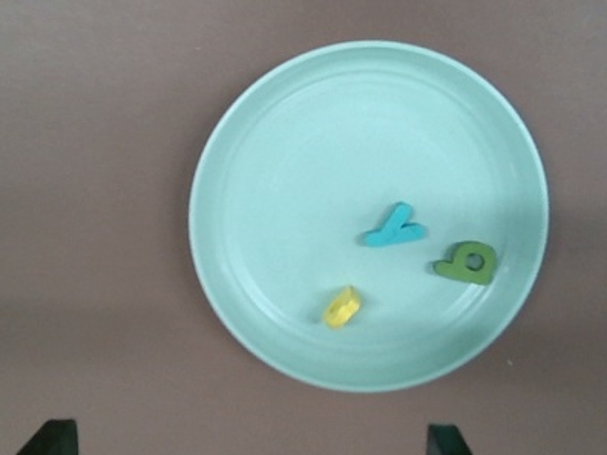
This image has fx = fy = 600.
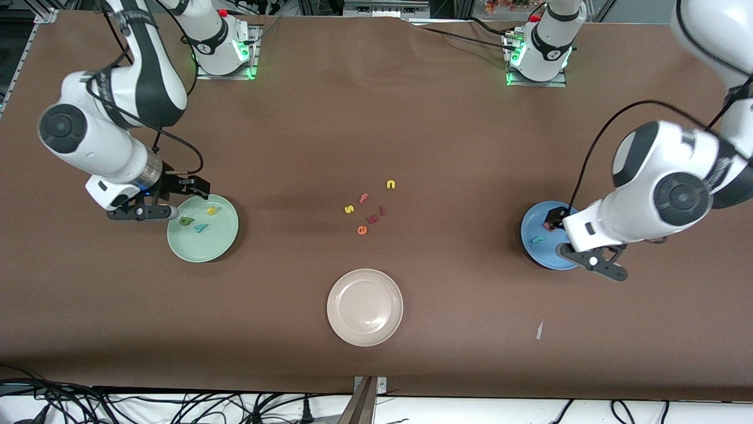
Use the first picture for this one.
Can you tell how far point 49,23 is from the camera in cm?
33.4 cm
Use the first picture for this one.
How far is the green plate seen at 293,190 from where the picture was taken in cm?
34.5 cm
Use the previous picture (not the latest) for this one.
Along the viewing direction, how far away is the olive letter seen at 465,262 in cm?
34.7 cm
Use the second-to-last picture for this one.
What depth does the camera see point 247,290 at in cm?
35.2 cm
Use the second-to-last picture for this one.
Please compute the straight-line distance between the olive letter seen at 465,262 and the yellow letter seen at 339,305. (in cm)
7.7 cm
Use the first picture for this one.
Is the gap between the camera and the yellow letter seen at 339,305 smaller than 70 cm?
yes
